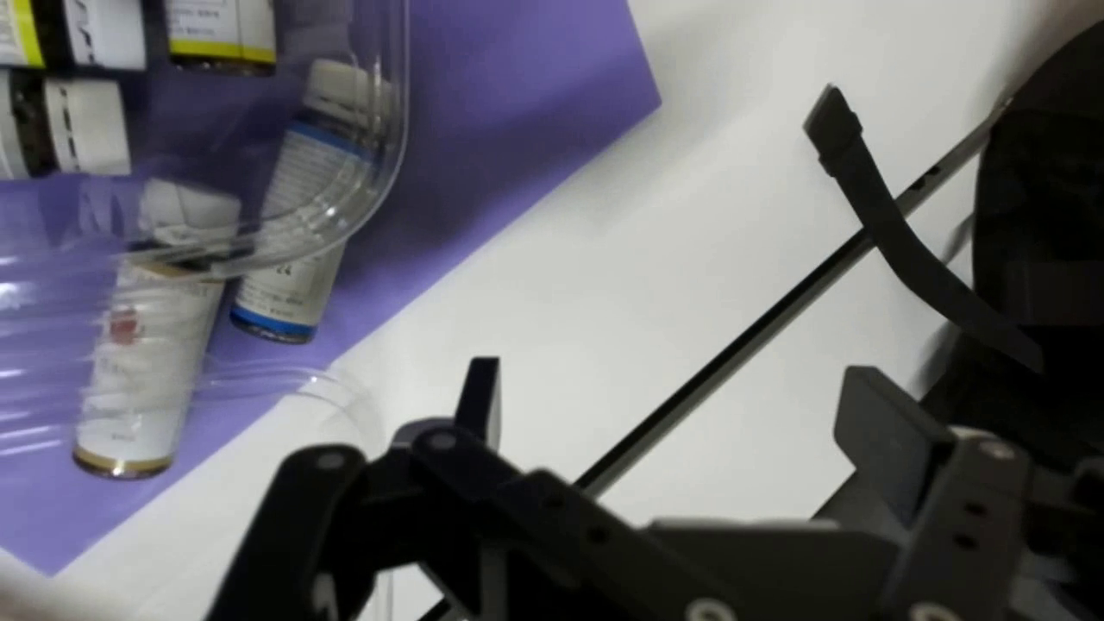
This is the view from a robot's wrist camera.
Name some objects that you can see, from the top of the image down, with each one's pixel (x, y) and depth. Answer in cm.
1. small glass bottle: [234, 37]; 15.1 cm
2. purple paper sheet: [510, 98]; 22.0 cm
3. small glass bottle: [48, 125]; 13.8 cm
4. clear plastic container: [215, 132]; 17.2 cm
5. small glass bottle: [329, 147]; 17.0 cm
6. small glass bottle: [148, 355]; 16.1 cm
7. black fabric bag: [1025, 366]; 39.8 cm
8. clear plastic container: [75, 542]; 18.5 cm

